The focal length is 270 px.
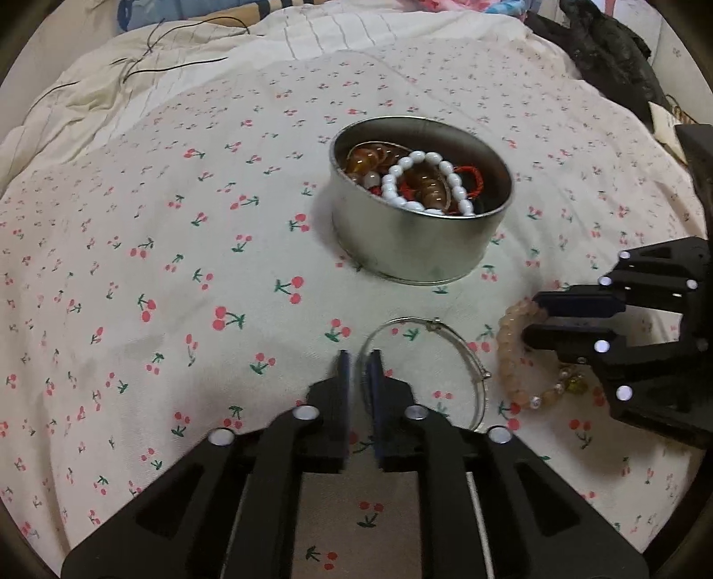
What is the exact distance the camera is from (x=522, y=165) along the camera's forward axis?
0.178 meters

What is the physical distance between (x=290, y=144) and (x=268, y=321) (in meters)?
0.150

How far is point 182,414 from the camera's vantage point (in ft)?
0.351

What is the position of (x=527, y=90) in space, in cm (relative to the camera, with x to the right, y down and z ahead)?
(25.4, -29.4, 26.1)

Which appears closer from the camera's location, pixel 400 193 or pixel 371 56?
pixel 400 193

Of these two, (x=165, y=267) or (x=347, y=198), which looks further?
(x=165, y=267)

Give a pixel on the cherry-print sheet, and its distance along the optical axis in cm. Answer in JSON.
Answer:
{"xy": [178, 267], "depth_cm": 14.0}

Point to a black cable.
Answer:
[178,67]

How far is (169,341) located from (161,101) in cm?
43.8

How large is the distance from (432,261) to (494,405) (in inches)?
2.96

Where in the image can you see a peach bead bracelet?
(506, 356)

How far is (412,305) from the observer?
0.131 metres

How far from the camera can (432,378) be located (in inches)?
4.56

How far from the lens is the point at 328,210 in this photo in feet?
0.515

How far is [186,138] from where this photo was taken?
20.0 centimetres

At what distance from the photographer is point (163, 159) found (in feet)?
0.604

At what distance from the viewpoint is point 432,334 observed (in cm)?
12.5

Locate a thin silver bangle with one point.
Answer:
(401, 320)

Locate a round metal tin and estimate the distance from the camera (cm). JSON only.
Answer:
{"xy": [401, 249], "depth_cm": 12.0}

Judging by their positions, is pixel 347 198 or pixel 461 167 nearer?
pixel 347 198

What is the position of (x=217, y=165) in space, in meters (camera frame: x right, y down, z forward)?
(-0.109, -0.099, 0.182)

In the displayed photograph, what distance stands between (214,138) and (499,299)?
25.8 cm
